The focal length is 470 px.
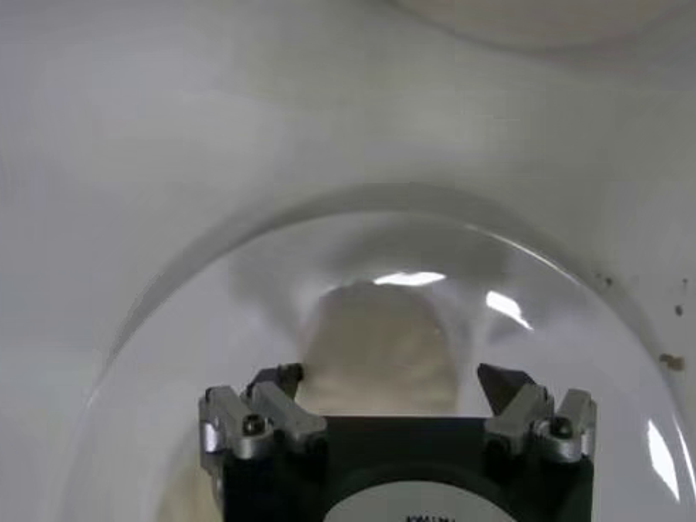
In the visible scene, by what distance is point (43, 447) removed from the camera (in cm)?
25.1

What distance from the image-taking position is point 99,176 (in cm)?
26.4

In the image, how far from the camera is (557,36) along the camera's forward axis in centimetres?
27.0

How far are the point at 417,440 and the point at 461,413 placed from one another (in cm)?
12.3

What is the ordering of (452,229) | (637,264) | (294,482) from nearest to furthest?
(294,482) → (452,229) → (637,264)

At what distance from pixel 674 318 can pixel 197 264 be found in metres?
0.27

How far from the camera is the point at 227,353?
243 millimetres

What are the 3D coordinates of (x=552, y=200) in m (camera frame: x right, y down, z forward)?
(0.118, -0.035, 0.262)

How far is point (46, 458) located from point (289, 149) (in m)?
0.21

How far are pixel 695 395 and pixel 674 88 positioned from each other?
18.1 centimetres

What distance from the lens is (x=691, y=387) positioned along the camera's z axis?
25.4 centimetres

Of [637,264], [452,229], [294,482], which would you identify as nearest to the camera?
[294,482]

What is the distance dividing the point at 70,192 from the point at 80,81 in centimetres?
6.4

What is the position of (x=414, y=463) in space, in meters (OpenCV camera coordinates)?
(0.020, 0.060, 0.137)

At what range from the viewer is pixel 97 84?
268 mm

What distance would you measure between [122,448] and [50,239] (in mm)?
120

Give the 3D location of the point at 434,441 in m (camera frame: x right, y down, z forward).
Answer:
(0.028, 0.059, 0.149)

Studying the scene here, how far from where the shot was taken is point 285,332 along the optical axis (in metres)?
0.25

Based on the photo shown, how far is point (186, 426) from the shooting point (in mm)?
242

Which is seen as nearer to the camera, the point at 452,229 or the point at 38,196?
the point at 452,229

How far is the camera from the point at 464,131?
0.27 m

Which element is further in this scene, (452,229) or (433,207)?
(433,207)
